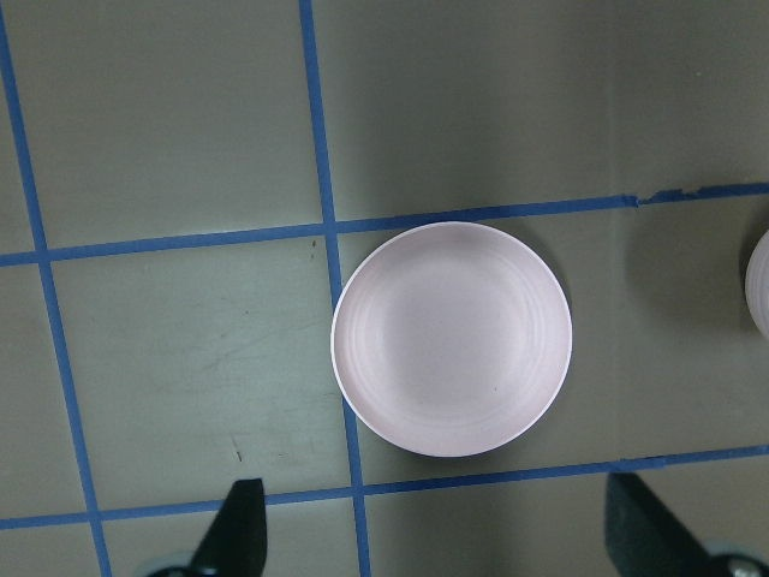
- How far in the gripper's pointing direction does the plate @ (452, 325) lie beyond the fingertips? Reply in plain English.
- The axial distance from the jaws to the plate @ (452, 325) is 32.2 cm.
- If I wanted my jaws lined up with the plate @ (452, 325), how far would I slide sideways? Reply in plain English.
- Seen from the wrist camera, the plate @ (452, 325) is offset from the fingertips by 4.3 cm to the right.
